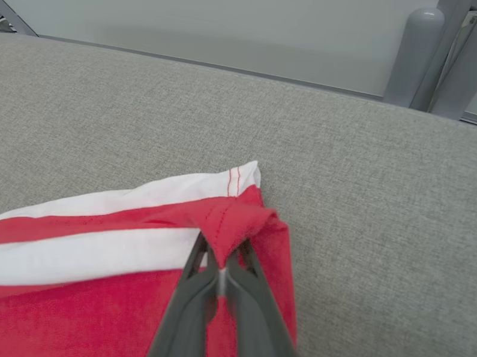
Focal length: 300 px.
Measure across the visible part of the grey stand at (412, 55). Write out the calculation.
Actual span ≈ 4.3 cm
Edge pixels: (398, 51), (429, 61)
Apparent span = √((429 - 398)² + (61 - 51)²) = 33 px
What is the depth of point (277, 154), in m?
0.196
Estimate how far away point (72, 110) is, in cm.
25.3
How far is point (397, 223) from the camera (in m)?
0.165
